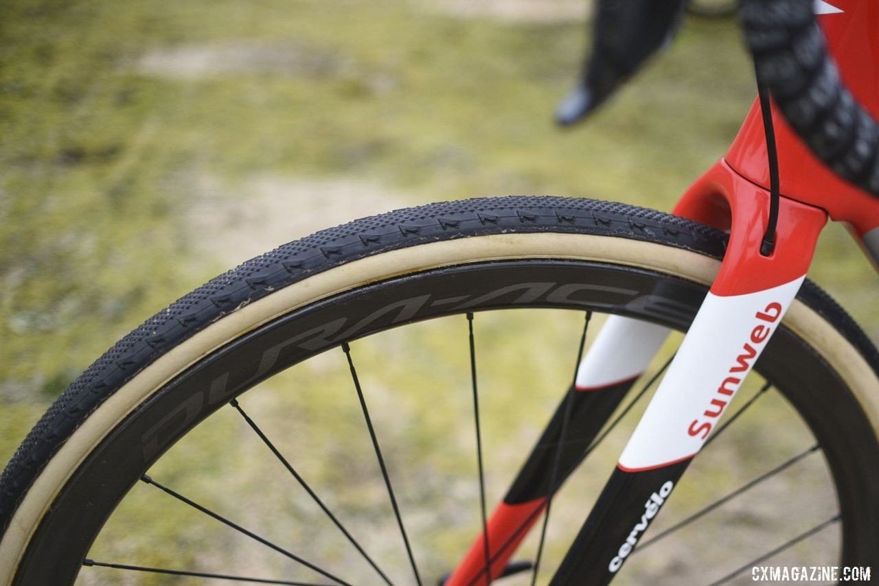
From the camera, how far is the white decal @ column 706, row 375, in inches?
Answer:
23.2in.
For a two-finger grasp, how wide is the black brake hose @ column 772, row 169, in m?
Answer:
0.004m.
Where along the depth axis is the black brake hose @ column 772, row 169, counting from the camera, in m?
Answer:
0.564m.
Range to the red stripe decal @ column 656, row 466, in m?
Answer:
0.612m.
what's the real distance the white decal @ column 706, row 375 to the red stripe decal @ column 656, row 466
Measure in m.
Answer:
0.070m.
